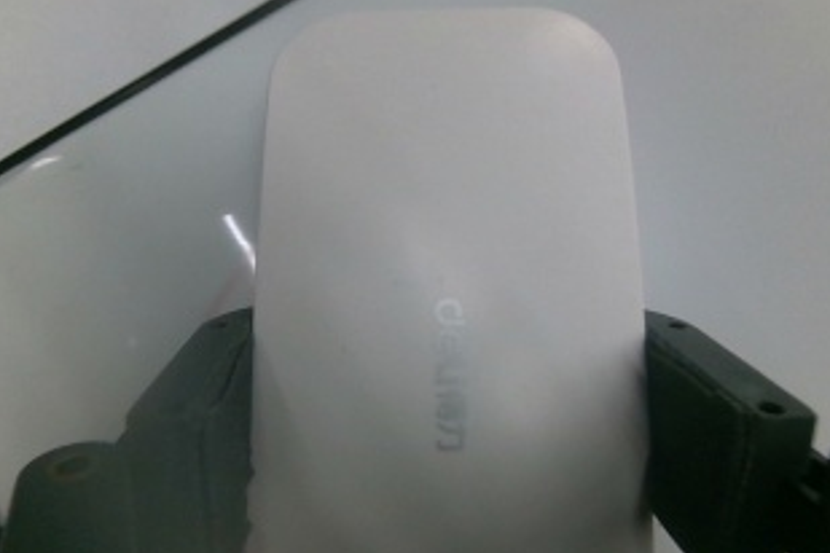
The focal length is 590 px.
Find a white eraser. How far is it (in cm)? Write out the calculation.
Position in the image: (447, 516)
Opposite edges: (256, 322), (640, 322)
Size in the image = 640 - 256 = 384 px
Actual size: about 5.8 cm
Distance from the camera = focal length * actual size / size in the image = 590 * 5.8 / 384 = 8.9 cm
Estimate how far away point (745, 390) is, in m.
0.071
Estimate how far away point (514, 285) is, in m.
0.088
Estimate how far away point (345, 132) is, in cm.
9.5
